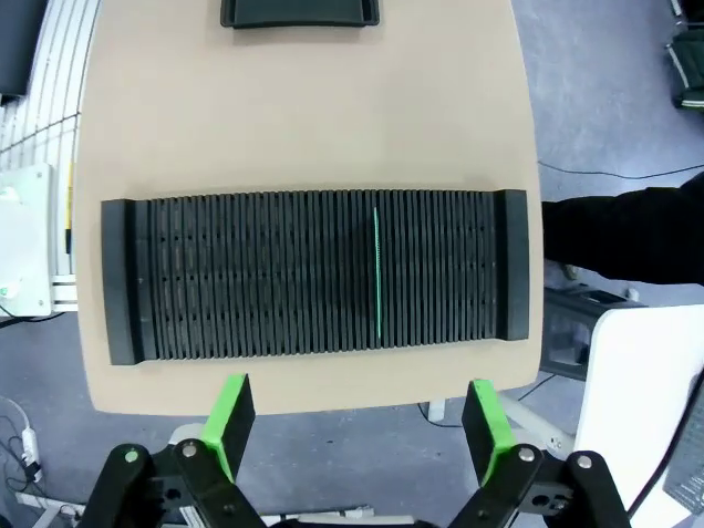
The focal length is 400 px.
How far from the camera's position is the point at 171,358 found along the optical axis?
40.7 centimetres

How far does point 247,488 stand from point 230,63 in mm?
1443

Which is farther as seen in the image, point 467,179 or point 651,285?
point 651,285

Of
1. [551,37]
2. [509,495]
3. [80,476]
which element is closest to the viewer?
[509,495]

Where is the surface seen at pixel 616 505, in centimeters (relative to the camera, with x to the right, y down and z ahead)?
(6.3, 5.7, 6.8)

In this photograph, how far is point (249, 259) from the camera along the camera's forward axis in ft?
1.373

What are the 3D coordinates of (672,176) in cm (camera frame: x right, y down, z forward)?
(172.5, -48.5, 162.3)

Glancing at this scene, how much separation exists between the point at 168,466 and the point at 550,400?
1.748 meters

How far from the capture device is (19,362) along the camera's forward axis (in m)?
1.186

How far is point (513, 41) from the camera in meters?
0.482

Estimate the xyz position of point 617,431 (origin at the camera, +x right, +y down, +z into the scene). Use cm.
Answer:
(47.0, 29.4, 55.3)

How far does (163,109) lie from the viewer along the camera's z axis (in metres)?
0.414

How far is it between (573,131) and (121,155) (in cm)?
172.7

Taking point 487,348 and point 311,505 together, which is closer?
point 487,348

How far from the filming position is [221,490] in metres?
0.082

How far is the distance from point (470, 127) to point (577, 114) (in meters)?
1.435

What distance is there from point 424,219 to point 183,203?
26.8cm

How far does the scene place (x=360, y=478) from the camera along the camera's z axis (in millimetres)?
1391

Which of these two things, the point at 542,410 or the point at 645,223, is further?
the point at 542,410

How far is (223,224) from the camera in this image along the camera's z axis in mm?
412

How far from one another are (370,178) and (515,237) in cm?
18.3

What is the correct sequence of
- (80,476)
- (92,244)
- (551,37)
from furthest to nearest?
(551,37), (80,476), (92,244)

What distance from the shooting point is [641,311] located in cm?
55.0
